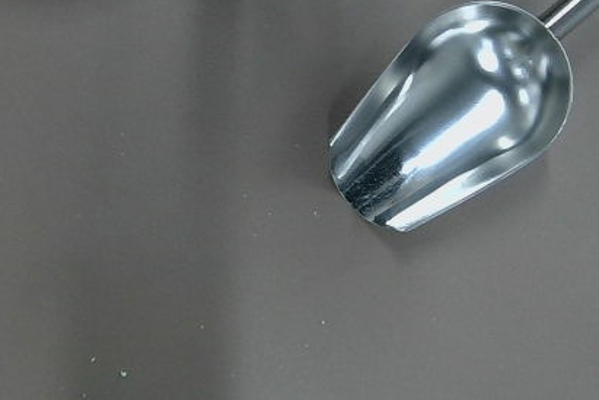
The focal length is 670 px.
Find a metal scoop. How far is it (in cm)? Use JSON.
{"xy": [471, 102], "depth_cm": 39.4}
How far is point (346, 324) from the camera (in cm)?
39.4
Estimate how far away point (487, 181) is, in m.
0.38
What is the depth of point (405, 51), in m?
0.39
